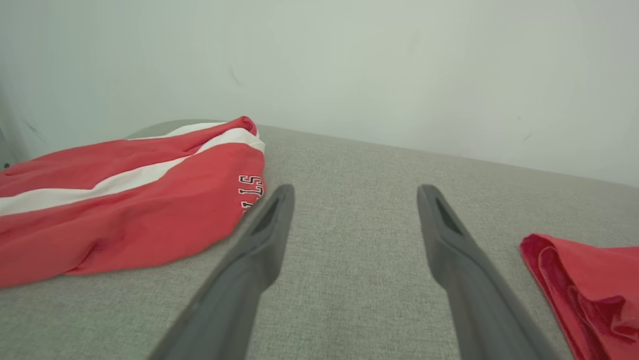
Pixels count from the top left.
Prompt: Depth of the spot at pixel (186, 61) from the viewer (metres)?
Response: 0.559

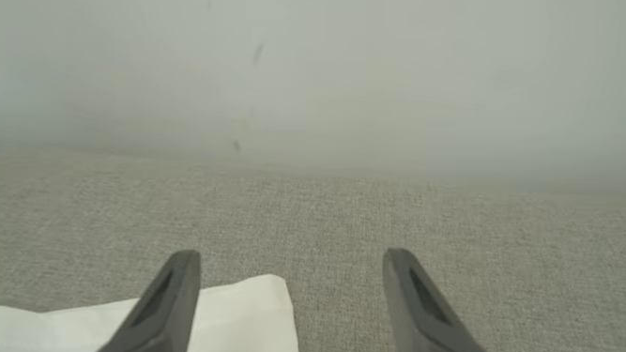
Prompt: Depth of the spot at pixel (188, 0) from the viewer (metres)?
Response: 0.323

